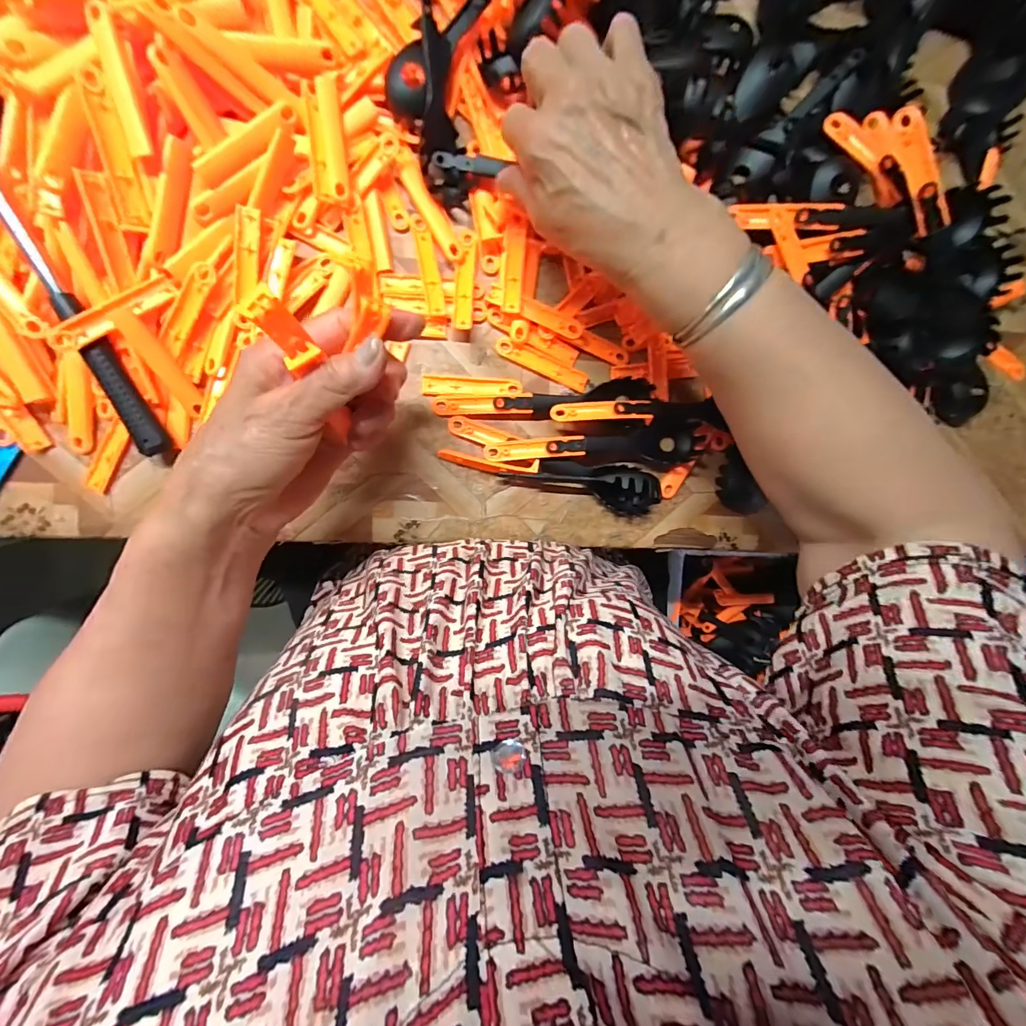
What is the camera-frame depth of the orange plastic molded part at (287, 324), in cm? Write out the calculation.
Opposite edges: (250, 294), (314, 368)
Actual size across the line of sight ≈ 4.4 cm
Apparent size = √((314 - 250)² + (368 - 294)²) = 98 px
Focal length ≈ 440 px
Distance from the camera = focal length × actual size / apparent size = 440 × 4.4 / 98 = 19.8 cm
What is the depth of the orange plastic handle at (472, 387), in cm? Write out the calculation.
Opposite edges: (421, 385), (522, 385)
Actual size across the line of sight ≈ 7.8 cm
Apparent size = 522 - 421 = 101 px
Distance from the camera = focal length × actual size / apparent size = 440 × 7.8 / 101 = 34.0 cm
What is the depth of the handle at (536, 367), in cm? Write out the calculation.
Opposite edges: (495, 342), (586, 386)
Actual size across the line of sight ≈ 7.9 cm
Apparent size = √((586 - 495)² + (386 - 342)²) = 101 px
Distance from the camera = focal length × actual size / apparent size = 440 × 7.9 / 101 = 34.4 cm
